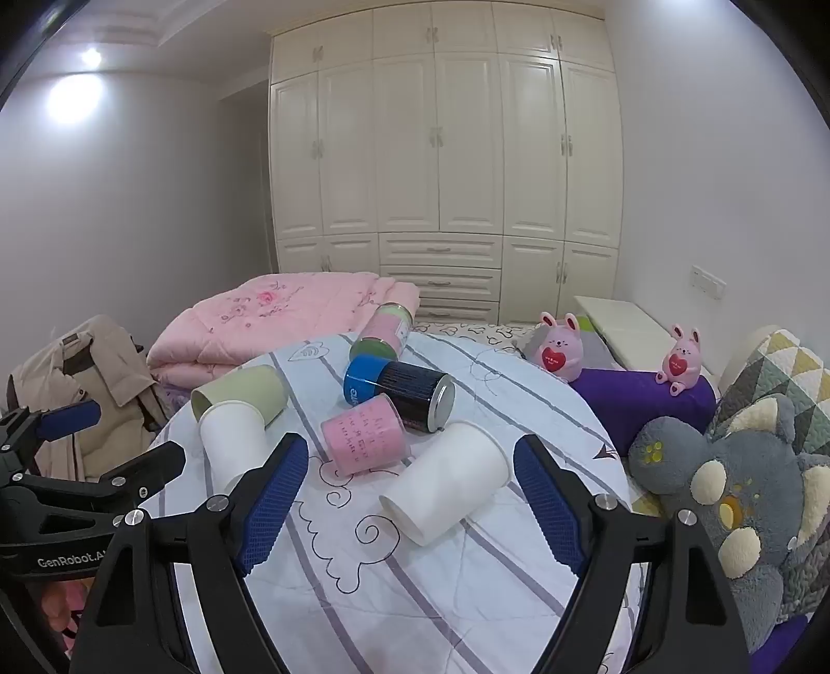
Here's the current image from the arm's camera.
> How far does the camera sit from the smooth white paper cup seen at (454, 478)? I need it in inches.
8.6 in
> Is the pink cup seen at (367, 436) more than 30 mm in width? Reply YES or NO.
YES
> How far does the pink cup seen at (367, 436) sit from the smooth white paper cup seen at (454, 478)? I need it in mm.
87 mm
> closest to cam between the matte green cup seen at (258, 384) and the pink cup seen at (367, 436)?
the pink cup
